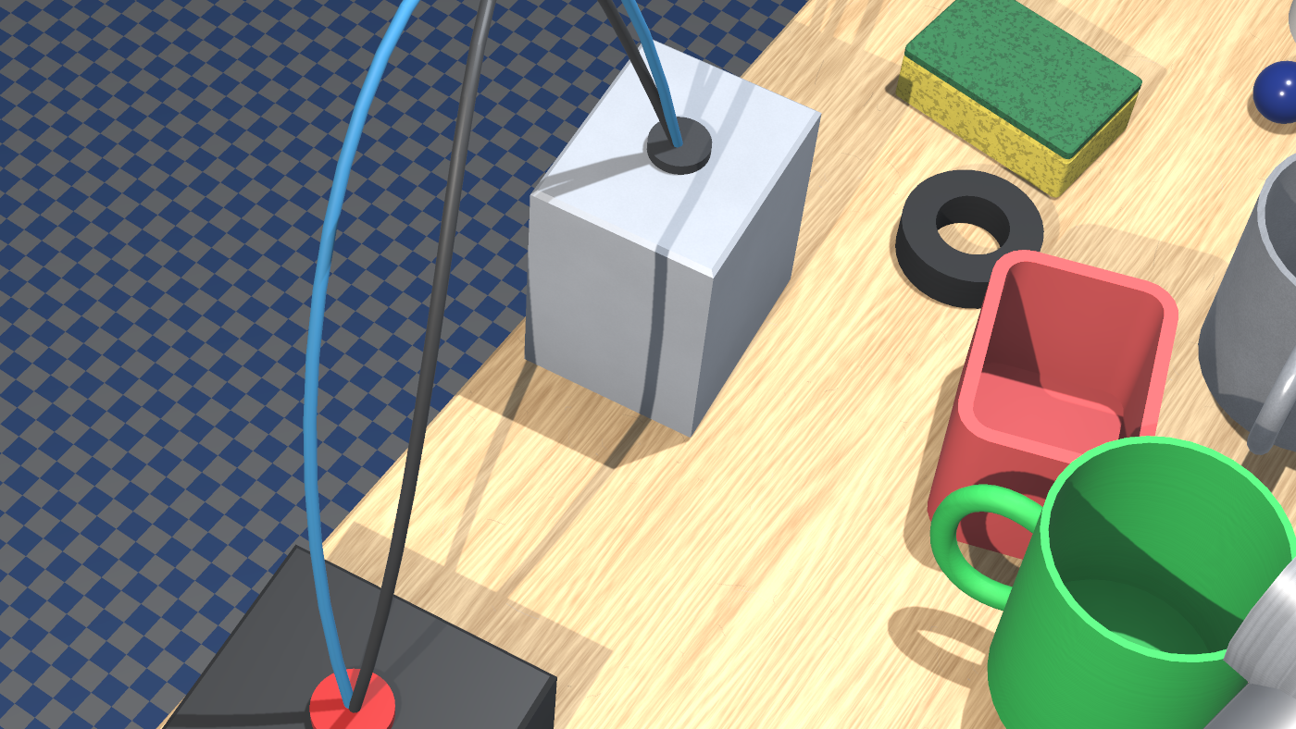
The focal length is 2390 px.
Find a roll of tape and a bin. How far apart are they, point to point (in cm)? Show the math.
Roll of tape: pixel (966, 205), depth: about 103.8 cm
Bin: pixel (1051, 382), depth: about 99.8 cm
Difference across the image: about 8.2 cm
Depth difference = 103.8 - 99.8 = 4.0 cm
Straight-line distance = sqrt(difference across the image^2 + depth difference^2) = sqrt(8.2^2 + 4.0^2) = 9.1 cm
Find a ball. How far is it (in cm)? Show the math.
Pixel: (1277, 92)
Edge pixels: (1274, 63), (1274, 121)
Size in pixels = 121 - 63 = 58 px
True size: about 2.6 cm
Distance = focal length * true size / size in pixels = 2390 * 2.6 / 58 = 107.1 cm
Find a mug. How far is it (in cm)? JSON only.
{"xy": [1137, 572], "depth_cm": 93.4}
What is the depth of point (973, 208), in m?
1.04
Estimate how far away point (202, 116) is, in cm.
211.6
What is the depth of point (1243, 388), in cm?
98.0
